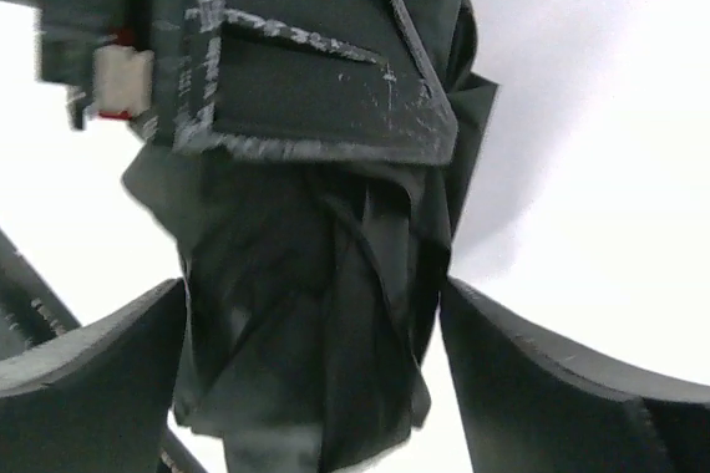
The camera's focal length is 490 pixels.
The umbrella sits 4 centimeters from the gripper's fingertips.
